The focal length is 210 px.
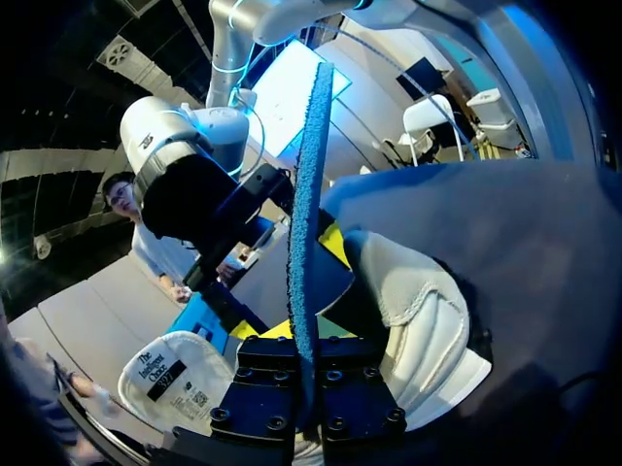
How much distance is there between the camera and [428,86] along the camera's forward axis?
1.491 meters

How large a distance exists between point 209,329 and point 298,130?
1.720 m

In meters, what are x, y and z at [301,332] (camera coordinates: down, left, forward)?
(0.034, 0.003, 0.068)

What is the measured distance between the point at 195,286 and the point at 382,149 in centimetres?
202.5

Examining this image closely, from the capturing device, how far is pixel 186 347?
0.099 metres

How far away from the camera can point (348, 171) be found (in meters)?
2.090

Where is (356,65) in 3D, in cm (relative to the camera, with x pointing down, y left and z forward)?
(-195.4, -53.4, 167.0)

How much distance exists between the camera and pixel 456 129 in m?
0.315

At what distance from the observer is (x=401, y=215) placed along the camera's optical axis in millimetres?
311

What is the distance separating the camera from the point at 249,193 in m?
0.156

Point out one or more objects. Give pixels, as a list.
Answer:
- insole (309, 193)

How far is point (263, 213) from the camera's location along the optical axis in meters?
2.256

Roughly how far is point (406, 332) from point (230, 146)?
0.315 metres

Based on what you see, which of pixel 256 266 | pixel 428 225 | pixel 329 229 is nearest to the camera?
pixel 329 229

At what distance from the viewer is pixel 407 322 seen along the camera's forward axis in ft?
0.208

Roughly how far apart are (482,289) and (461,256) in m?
0.050

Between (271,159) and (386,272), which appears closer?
(386,272)

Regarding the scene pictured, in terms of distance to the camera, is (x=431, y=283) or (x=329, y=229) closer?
(x=431, y=283)
